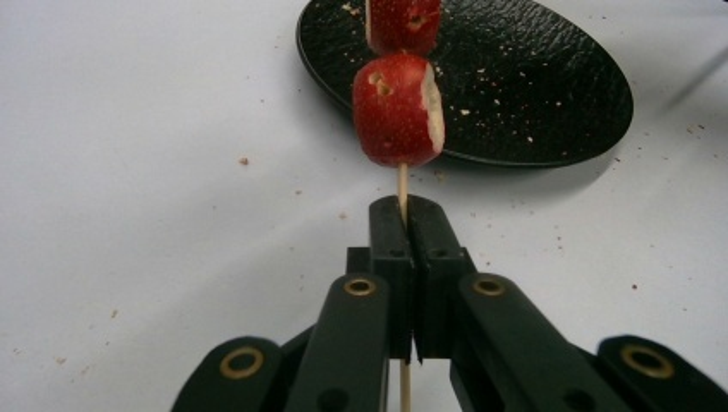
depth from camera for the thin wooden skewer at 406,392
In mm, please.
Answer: about 90 mm
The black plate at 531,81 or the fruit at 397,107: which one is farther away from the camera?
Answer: the black plate
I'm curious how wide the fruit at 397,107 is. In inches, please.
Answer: about 0.8 in
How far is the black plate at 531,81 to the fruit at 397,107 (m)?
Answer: about 0.194 m
